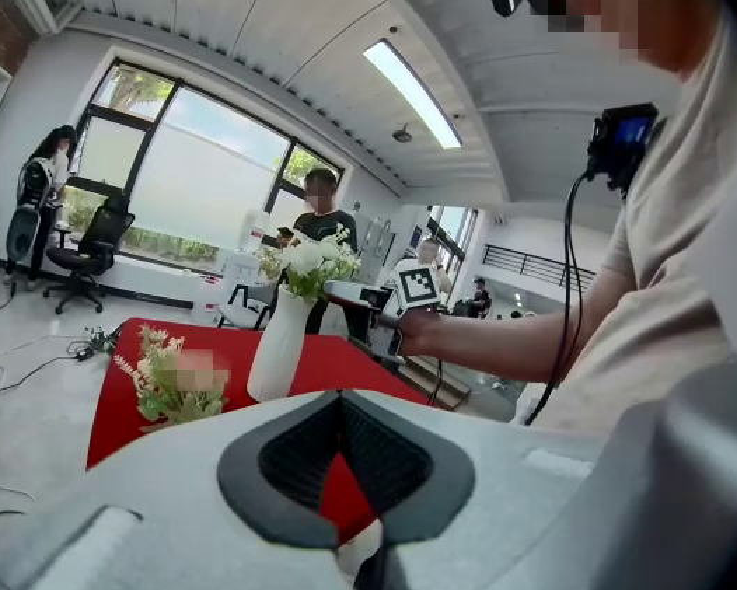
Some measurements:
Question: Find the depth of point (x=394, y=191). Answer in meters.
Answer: approx. 3.64 m

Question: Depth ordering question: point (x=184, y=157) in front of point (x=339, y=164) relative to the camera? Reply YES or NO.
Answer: YES

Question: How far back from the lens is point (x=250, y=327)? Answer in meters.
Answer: approx. 1.41 m

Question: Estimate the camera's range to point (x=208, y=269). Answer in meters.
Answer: approx. 2.38 m

